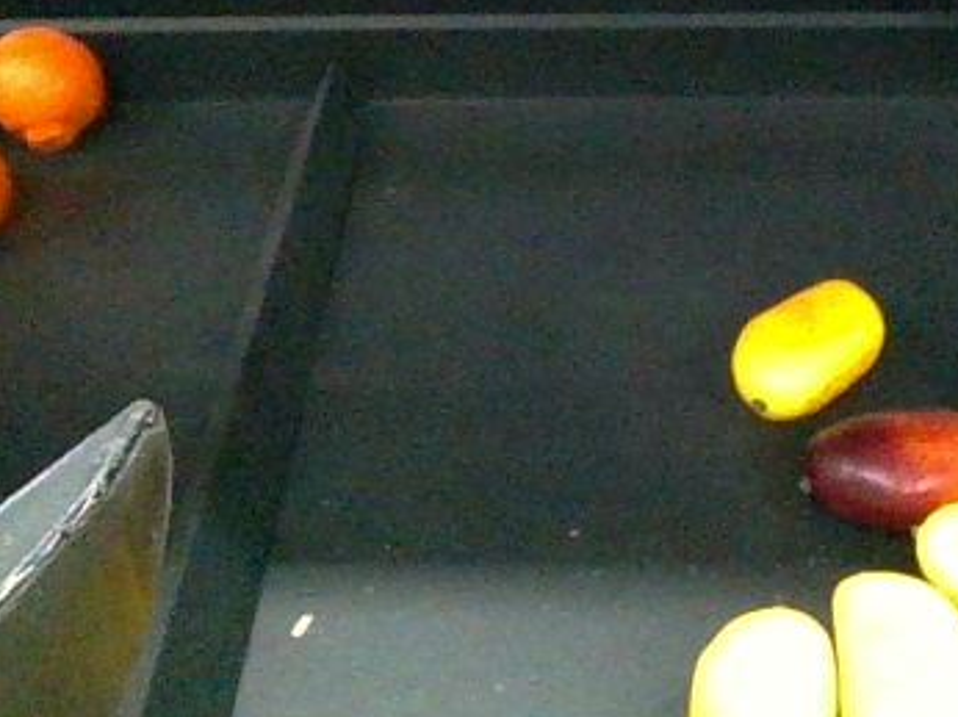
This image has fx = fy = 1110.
- the mango located at x=815, y=341 aperture needed: 0.065m.
